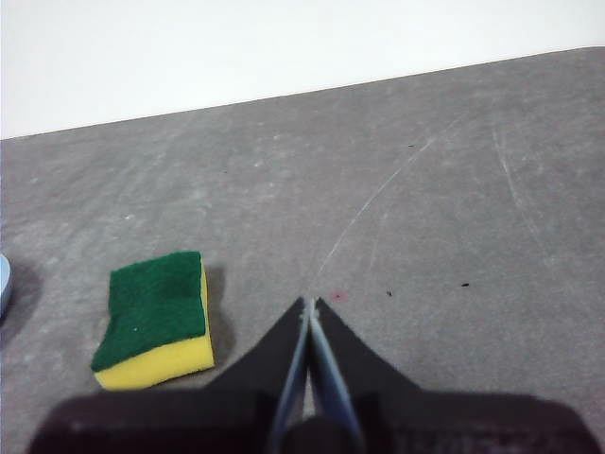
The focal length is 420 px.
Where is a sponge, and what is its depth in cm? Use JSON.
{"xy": [156, 340], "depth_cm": 25.6}
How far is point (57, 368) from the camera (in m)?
0.297
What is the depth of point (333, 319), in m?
0.113
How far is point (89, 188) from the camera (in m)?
0.547
